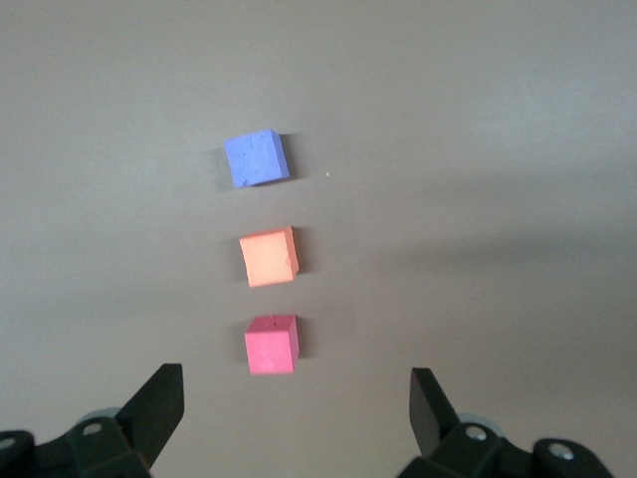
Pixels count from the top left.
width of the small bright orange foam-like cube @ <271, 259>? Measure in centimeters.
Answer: around 6.6 cm
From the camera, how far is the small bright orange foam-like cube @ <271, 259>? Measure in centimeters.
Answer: around 50.0 cm
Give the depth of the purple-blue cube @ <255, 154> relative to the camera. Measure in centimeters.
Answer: around 46.7 cm
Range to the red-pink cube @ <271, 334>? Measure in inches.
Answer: around 20.0 in
